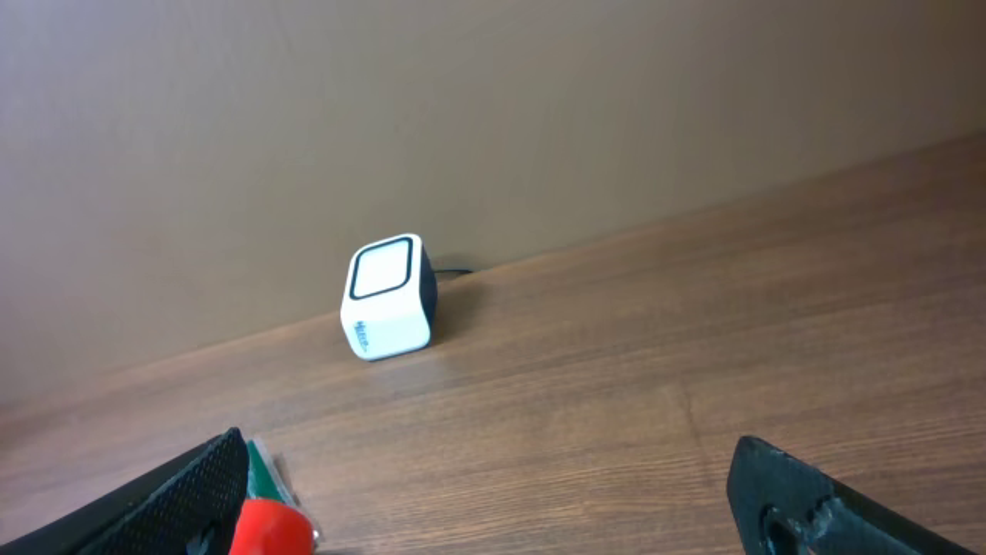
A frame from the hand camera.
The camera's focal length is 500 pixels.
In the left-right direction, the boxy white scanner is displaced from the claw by 102 mm left.
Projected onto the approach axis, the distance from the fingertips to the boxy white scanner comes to 395 mm.
